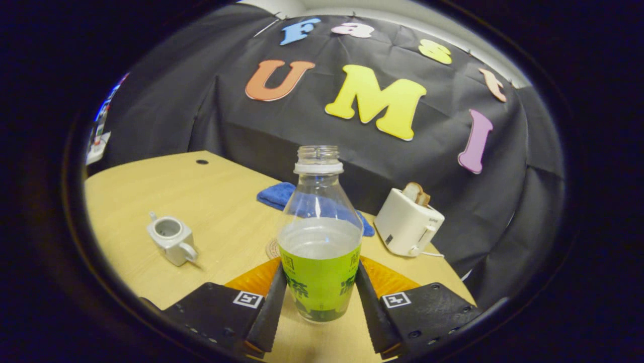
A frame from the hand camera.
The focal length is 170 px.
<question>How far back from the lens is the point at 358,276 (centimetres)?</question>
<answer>It's roughly 11.4 cm from the lens.</answer>
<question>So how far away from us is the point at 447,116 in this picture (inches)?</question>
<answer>Approximately 17.0 in.</answer>
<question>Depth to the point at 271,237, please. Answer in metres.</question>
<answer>I'd estimate 0.310 m.</answer>
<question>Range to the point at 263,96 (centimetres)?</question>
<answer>Estimated at 59.3 cm.</answer>
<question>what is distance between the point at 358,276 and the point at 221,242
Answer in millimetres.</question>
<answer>Approximately 235 mm.</answer>
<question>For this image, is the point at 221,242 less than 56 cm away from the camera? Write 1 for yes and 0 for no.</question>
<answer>1</answer>
